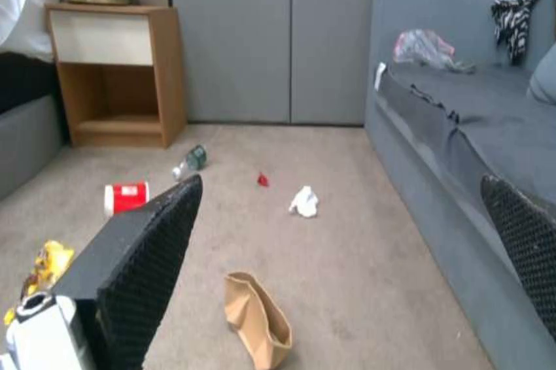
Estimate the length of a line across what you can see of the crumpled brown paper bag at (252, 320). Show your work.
Physical span ≈ 10.3 cm
Edge pixels: (233, 332), (278, 306)
Apparent span = √((278 - 233)² + (332 - 306)²) = 52 px
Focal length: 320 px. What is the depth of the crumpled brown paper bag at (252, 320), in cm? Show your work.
Depth = focal length × physical span / apparent span = 320 × 10.3 / 52 = 63.4 cm
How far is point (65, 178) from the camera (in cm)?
107.7
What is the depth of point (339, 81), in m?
1.574
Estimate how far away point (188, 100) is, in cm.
155.0
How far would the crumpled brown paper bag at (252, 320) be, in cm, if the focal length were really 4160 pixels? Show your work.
Depth = focal length × physical span / apparent span = 4160 × 10.3 / 52 = 824.0 cm
